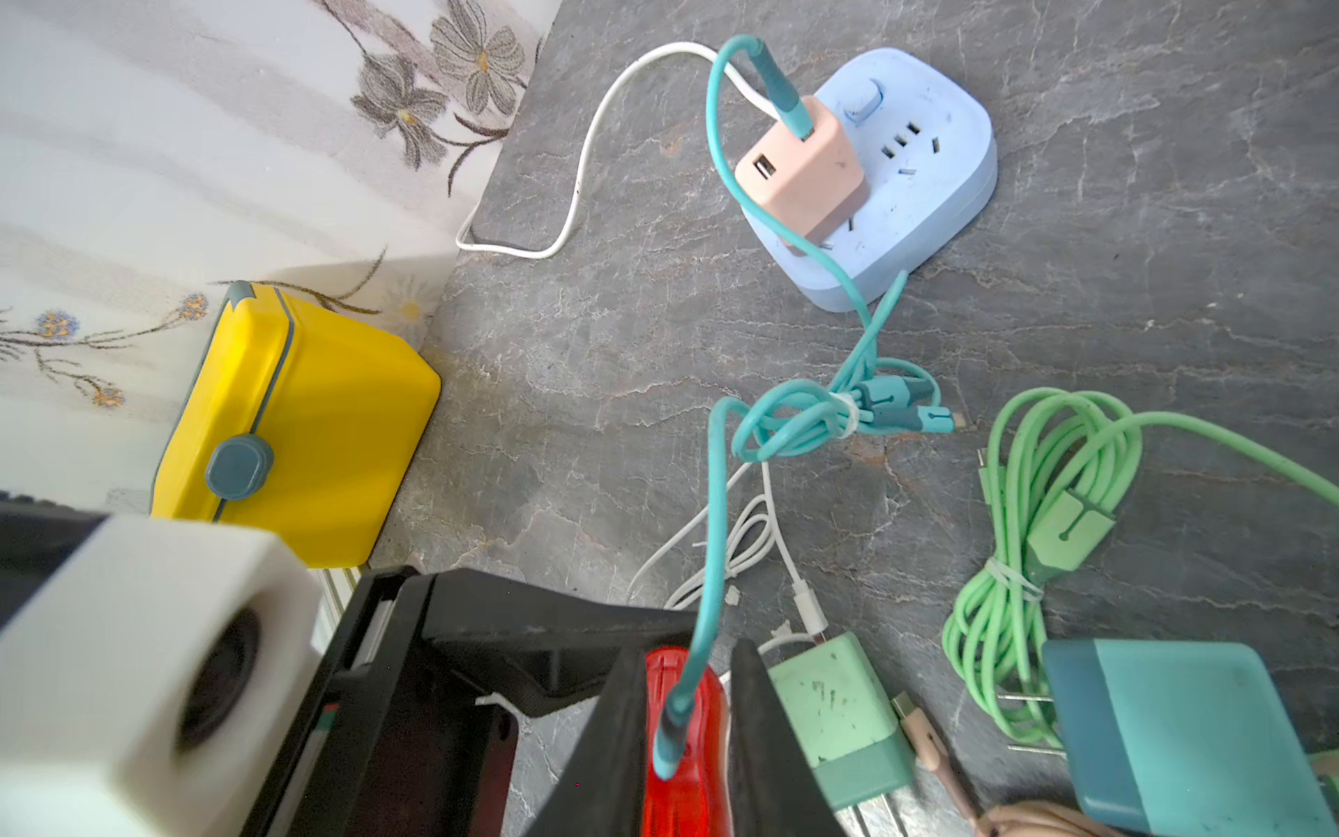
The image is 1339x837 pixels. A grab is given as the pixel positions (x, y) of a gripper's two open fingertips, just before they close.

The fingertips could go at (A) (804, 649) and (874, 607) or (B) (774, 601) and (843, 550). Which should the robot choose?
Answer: B

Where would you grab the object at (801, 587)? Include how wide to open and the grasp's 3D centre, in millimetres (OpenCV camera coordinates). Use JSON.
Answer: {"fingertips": [[777, 603], [856, 571]], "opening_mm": 39, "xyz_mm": [60, 74, 206]}

